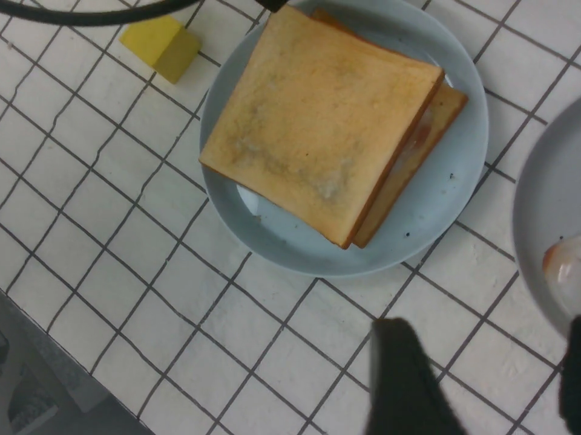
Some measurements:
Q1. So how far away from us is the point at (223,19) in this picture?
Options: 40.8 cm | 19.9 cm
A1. 40.8 cm

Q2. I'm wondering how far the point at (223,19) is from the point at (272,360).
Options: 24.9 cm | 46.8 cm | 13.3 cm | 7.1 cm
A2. 24.9 cm

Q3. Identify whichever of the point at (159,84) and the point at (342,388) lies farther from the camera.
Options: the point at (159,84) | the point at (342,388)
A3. the point at (159,84)

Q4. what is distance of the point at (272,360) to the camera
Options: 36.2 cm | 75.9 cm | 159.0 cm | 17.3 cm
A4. 36.2 cm

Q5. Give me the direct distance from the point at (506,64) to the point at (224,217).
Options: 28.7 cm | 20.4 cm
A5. 20.4 cm

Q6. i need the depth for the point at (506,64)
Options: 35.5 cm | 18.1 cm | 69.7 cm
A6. 35.5 cm

